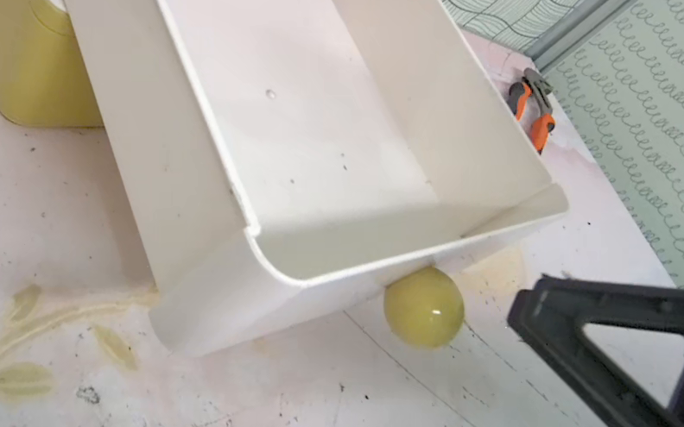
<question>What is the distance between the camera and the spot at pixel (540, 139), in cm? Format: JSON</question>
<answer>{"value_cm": 66.3}</answer>
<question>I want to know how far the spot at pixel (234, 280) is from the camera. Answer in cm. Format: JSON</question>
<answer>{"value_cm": 15.7}</answer>
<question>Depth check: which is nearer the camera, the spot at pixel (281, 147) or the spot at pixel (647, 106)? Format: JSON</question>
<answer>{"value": "spot at pixel (281, 147)"}</answer>
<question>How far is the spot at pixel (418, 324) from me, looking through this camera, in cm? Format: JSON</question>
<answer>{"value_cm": 22.8}</answer>
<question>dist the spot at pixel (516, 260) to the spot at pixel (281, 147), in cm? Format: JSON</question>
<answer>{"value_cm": 31.7}</answer>
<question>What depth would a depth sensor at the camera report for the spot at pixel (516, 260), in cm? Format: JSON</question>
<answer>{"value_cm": 52.7}</answer>
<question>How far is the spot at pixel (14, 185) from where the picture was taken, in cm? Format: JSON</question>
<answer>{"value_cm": 24.3}</answer>
